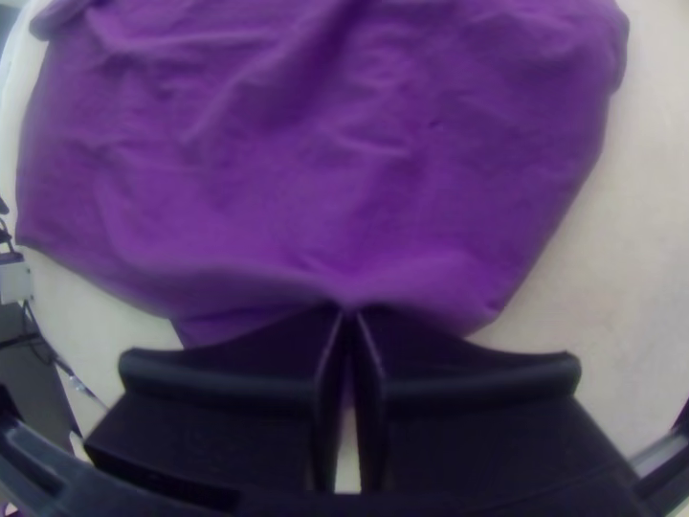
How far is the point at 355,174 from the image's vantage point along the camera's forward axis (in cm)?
11.9

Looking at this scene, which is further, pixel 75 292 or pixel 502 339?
pixel 75 292

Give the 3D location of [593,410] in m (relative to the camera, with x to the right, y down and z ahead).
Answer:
(0.126, 0.084, 0.120)

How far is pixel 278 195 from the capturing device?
132 millimetres

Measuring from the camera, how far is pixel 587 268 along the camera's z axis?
0.11 m

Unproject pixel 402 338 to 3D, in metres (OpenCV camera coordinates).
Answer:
(0.012, 0.017, 0.066)

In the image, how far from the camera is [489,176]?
103mm

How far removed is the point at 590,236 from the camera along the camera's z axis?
111mm

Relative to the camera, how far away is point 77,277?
236mm

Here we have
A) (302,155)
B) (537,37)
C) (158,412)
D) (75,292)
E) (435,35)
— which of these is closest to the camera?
(158,412)

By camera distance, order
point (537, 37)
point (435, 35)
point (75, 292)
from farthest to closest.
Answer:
point (75, 292), point (435, 35), point (537, 37)

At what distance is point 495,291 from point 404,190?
0.05 metres

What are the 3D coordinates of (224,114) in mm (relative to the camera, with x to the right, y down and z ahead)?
(-55, -64, 131)

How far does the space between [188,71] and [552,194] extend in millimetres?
180

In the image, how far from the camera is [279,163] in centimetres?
13.2

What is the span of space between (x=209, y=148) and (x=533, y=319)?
16.6cm

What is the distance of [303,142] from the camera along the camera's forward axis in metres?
0.13

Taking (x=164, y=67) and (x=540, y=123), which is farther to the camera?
(x=164, y=67)

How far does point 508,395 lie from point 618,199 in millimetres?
122

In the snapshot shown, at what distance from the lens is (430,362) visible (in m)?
0.05

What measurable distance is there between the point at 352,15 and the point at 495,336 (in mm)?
151

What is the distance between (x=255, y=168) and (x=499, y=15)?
116 mm
